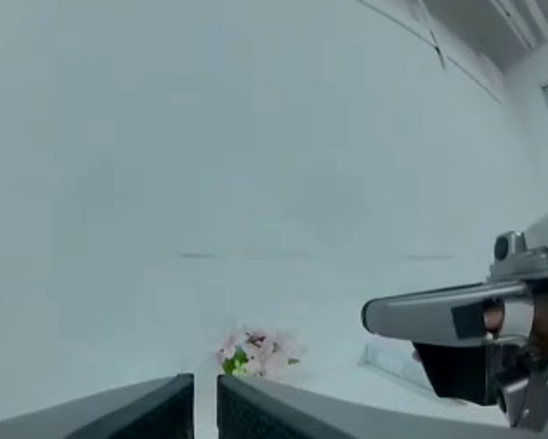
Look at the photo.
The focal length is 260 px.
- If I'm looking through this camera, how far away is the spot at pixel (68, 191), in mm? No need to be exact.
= 414
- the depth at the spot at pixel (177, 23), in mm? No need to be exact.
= 590
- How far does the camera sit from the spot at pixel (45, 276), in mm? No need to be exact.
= 366
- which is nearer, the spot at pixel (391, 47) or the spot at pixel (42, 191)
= spot at pixel (42, 191)
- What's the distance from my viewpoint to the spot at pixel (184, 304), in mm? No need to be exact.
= 489
